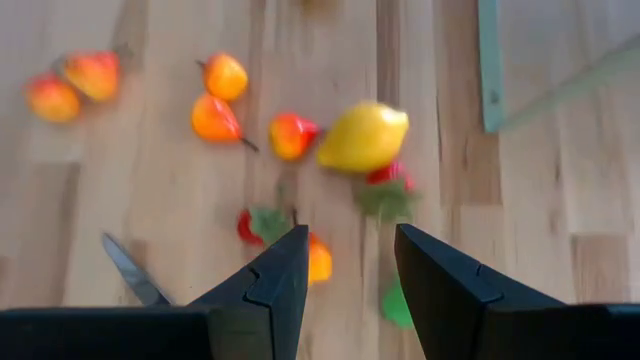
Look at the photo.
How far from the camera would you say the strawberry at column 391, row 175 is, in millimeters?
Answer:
203mm
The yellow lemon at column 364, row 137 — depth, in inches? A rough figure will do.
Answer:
8in
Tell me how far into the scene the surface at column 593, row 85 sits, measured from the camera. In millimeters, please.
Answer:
237mm
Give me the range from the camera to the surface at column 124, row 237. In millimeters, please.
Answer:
230mm
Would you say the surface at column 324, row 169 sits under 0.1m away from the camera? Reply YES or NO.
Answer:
NO
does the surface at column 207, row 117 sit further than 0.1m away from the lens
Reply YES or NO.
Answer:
YES
